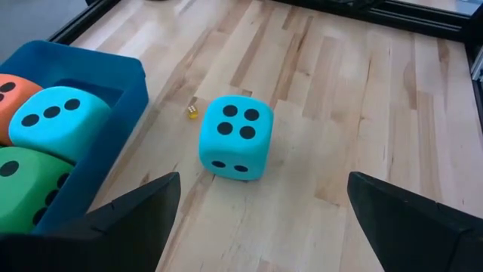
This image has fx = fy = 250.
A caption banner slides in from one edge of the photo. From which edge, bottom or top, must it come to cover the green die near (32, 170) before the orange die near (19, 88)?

Bottom.

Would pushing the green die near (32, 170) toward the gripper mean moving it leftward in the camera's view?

No.

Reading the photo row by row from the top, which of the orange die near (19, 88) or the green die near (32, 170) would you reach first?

The orange die.

